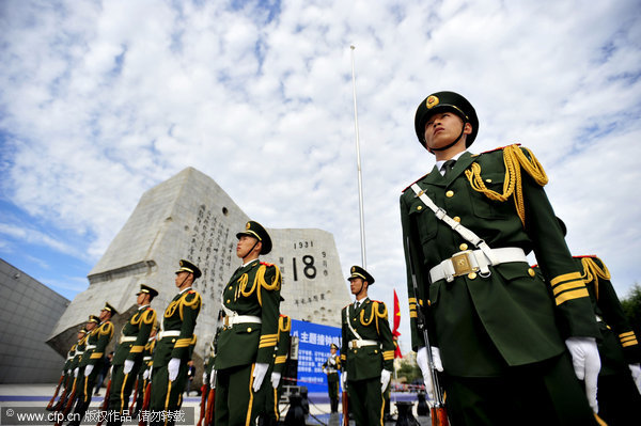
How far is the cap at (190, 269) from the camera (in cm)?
342.7
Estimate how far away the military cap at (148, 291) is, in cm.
446.5
